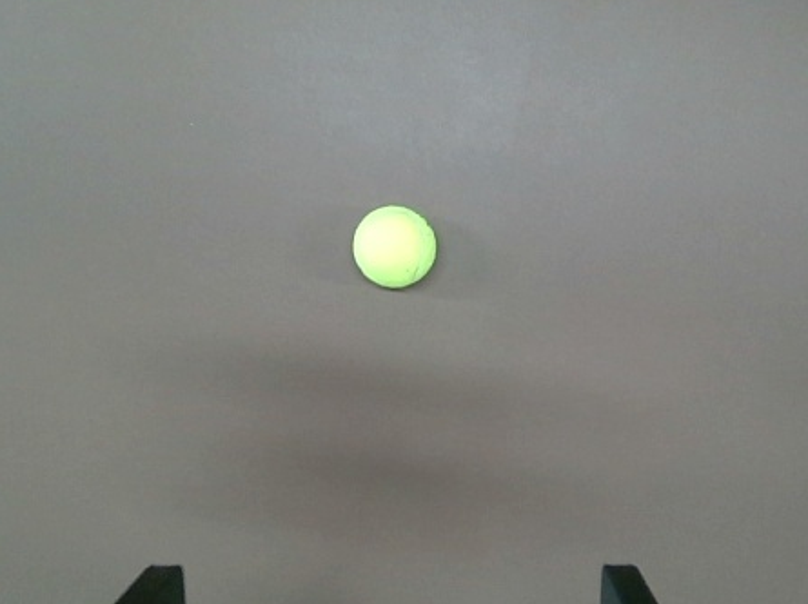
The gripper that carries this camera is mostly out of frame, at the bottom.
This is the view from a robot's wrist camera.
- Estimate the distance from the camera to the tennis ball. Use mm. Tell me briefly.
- I'd say 557 mm.
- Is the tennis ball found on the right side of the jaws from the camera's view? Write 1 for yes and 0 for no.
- 0
